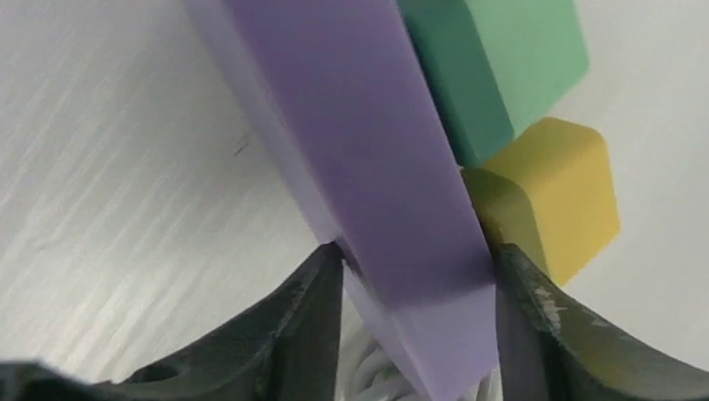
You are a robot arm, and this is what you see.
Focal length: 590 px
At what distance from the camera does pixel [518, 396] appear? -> It's 100 mm away.
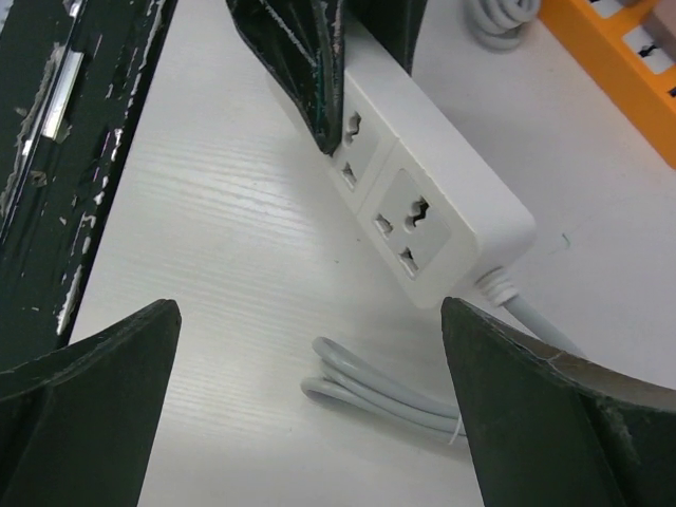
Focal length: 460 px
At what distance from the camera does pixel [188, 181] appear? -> It's 313 mm away.
